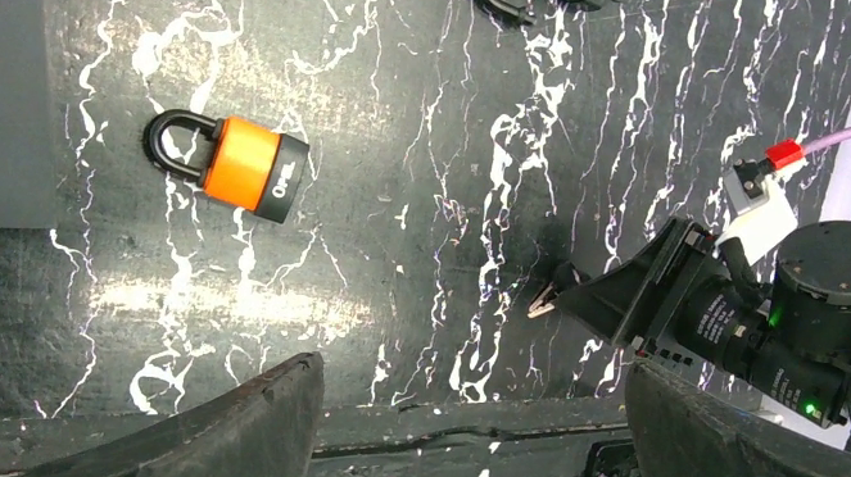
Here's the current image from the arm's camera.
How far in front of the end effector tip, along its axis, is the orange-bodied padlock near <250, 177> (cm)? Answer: Approximately 14.8 cm
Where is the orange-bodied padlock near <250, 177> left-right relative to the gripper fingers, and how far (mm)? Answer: 115 mm left
